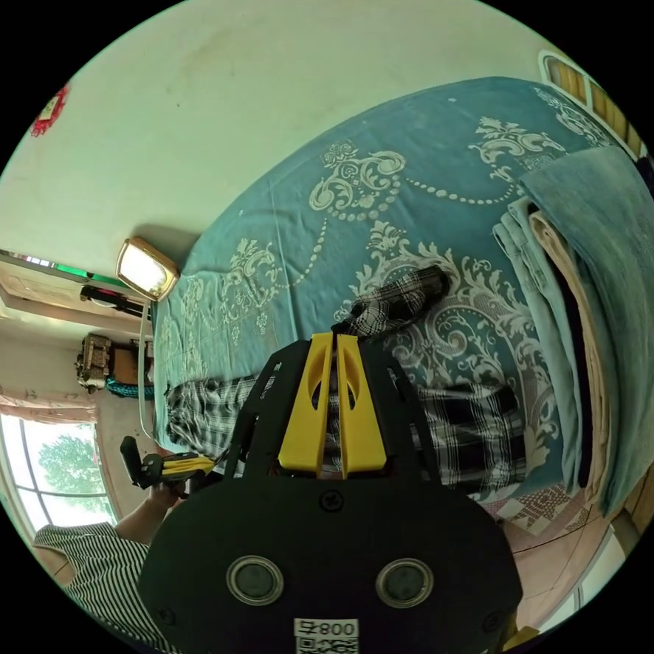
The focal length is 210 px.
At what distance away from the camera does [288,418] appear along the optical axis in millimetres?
70

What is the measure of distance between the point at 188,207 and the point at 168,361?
0.653 metres

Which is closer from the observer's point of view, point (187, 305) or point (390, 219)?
point (390, 219)

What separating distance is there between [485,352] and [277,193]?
57.8cm

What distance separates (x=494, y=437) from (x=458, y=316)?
15.1cm

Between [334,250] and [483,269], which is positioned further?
[334,250]

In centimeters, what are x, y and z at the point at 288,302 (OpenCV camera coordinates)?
(-7.4, -4.8, 39.4)

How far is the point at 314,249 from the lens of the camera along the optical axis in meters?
0.382

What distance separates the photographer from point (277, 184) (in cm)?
49.9

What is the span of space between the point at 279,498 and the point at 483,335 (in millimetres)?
262

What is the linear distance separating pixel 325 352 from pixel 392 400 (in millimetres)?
41

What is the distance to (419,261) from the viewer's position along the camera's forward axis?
0.269 meters

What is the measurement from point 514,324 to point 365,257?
233mm

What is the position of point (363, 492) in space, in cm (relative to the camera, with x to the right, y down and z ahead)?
(1.0, 4.3, 4.3)

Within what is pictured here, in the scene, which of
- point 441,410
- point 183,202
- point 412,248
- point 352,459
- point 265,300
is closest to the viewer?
point 352,459

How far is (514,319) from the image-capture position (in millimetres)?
190

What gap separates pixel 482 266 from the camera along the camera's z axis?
0.220 m

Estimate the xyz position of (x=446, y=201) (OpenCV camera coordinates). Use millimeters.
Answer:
(182, -197, 258)

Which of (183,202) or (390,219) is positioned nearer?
(390,219)

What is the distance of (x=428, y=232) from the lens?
0.268 m

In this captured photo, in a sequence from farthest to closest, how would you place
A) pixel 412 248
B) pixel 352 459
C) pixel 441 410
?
pixel 412 248 > pixel 441 410 > pixel 352 459

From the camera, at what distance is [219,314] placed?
1.773ft

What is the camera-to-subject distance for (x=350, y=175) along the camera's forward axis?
0.371m
